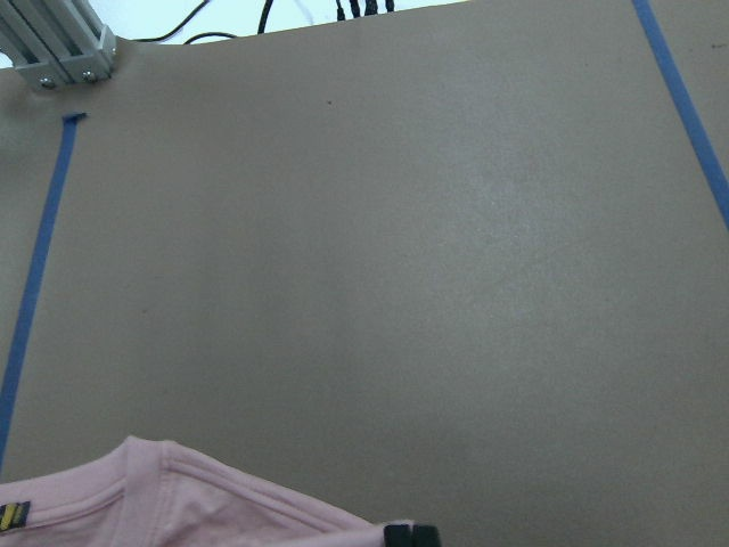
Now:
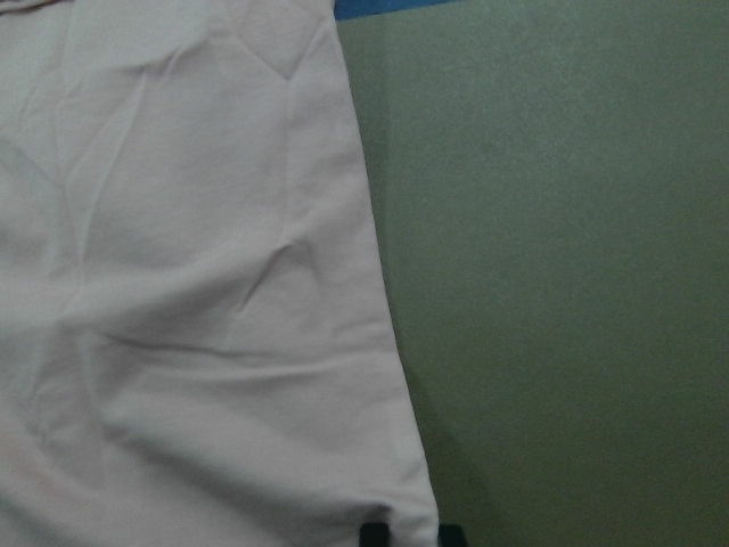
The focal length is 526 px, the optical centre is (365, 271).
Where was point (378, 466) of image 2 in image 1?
out of view
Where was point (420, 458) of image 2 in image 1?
out of view
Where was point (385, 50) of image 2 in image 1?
out of view
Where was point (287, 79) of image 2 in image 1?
out of view
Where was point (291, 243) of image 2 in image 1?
out of view
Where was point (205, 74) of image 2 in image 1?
out of view
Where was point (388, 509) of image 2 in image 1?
out of view
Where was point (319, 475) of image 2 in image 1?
out of view
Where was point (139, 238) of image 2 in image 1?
out of view
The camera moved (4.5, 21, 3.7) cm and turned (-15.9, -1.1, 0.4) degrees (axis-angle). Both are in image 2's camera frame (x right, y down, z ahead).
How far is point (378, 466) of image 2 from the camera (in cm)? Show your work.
Match in image 1: out of view, so can't triangulate
Estimated depth ≈ 16.3 cm
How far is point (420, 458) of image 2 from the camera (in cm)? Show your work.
Match in image 1: out of view, so can't triangulate
Estimated depth ≈ 16.2 cm
